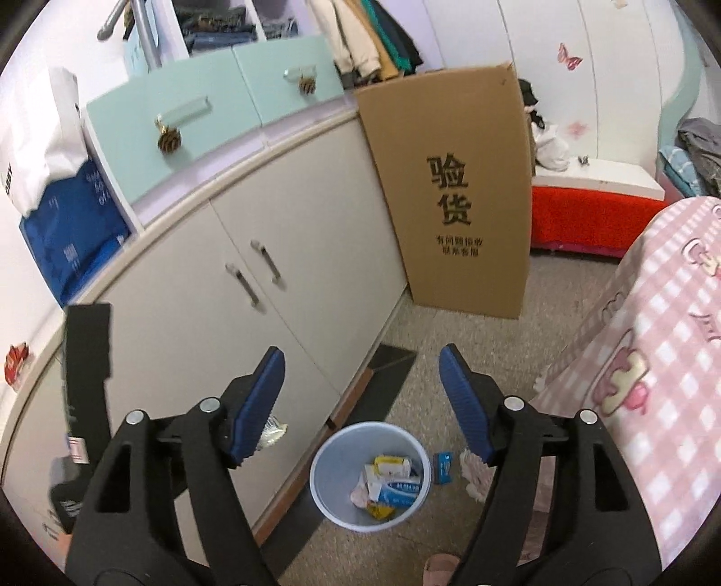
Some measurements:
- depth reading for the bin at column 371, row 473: 0.594 meters
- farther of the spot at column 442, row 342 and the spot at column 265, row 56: The spot at column 442, row 342
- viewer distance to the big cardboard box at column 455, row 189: 0.713 meters
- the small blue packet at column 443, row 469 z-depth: 0.595 meters
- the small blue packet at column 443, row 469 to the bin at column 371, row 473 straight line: 0.194 meters
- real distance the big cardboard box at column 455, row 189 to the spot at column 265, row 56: 0.632 meters
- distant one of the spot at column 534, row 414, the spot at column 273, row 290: The spot at column 273, row 290
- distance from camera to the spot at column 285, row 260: 0.579 meters
